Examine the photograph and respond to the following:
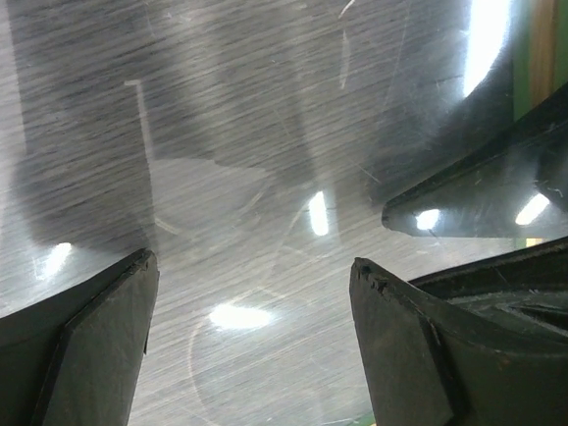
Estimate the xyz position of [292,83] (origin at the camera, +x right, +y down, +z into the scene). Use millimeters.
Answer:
(3, -40, 132)

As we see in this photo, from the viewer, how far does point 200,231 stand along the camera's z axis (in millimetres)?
151

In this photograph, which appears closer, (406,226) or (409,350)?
(409,350)

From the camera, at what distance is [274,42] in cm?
12.3

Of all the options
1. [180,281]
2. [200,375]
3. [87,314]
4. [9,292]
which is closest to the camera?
[87,314]

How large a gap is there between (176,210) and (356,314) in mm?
69

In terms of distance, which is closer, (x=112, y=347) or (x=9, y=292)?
(x=112, y=347)

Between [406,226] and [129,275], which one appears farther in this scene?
[406,226]

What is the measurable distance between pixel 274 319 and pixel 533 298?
0.355 feet

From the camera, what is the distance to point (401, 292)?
4.16 inches

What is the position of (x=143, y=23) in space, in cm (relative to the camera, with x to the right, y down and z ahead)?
(-3.7, -4.9, 10.8)

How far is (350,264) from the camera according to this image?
189 mm

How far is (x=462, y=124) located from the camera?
167 millimetres

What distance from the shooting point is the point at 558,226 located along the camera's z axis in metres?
0.159

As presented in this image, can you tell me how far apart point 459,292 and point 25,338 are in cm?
10.9

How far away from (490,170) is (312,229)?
0.216 feet

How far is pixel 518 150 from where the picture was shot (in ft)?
0.450

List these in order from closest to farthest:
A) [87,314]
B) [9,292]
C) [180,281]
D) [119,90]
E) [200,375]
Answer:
[87,314] < [119,90] < [9,292] < [180,281] < [200,375]

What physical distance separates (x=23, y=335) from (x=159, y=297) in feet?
0.297

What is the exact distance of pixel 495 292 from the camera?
0.117 meters

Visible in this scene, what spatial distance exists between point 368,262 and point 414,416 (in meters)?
0.052

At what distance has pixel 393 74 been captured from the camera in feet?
0.471

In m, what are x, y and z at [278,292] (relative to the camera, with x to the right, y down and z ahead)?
(-0.003, 0.034, 0.183)
